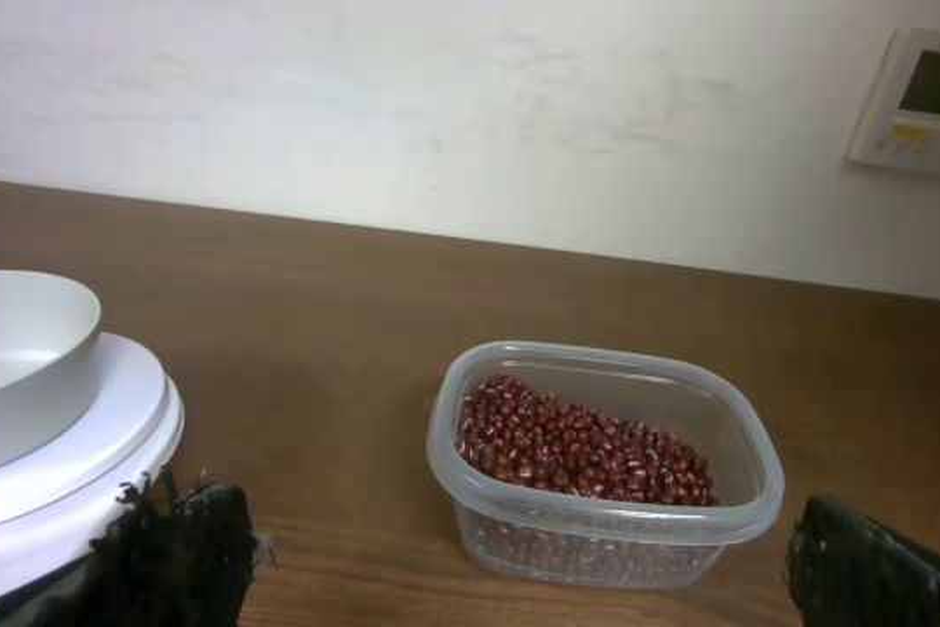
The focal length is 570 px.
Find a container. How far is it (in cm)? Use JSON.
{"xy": [547, 537], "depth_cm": 24.1}
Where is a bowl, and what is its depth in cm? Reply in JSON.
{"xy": [37, 307], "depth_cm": 29.4}
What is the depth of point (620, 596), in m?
0.27
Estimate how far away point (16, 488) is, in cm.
23.7
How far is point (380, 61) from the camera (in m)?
0.55
